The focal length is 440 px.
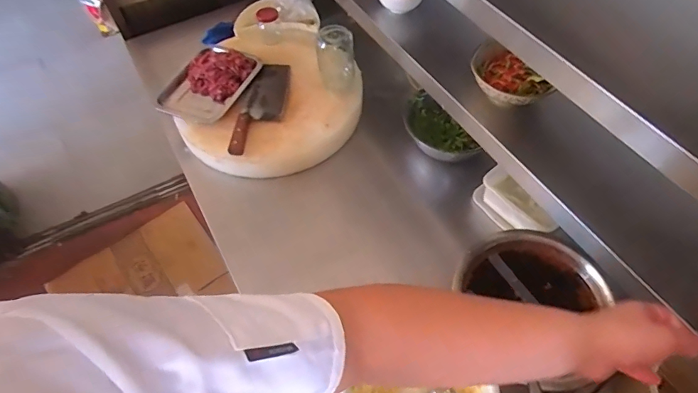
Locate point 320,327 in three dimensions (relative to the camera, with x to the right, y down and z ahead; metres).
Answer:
(-0.024, 0.109, 0.369)

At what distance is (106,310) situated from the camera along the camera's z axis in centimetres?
26.1

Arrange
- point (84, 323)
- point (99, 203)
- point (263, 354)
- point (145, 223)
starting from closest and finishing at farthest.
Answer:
point (84, 323), point (263, 354), point (145, 223), point (99, 203)

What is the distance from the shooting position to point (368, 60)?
1244mm

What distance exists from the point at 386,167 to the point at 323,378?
729 millimetres

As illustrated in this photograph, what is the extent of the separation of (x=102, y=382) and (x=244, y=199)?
0.84 meters

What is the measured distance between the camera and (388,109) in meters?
1.07

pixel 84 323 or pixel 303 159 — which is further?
pixel 303 159

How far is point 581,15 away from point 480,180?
46.9 centimetres

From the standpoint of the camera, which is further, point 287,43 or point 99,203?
point 99,203

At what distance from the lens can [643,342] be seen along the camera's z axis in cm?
43.7

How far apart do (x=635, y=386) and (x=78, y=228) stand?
1.93 metres

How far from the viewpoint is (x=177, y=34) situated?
139.8 cm

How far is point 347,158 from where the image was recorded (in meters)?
1.07

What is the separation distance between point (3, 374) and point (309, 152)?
0.85 metres

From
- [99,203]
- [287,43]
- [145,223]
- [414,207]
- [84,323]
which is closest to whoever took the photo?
[84,323]

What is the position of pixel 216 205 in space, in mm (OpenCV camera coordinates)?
(-317, 21, 1058)

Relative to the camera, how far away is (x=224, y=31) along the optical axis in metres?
1.22

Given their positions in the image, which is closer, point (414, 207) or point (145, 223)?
point (414, 207)

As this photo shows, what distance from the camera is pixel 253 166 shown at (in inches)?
39.48

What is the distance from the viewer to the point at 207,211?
1.06 metres

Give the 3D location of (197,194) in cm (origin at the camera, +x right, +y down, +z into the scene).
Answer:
(-36.4, -0.6, 106.1)

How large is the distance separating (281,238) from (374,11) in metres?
0.58
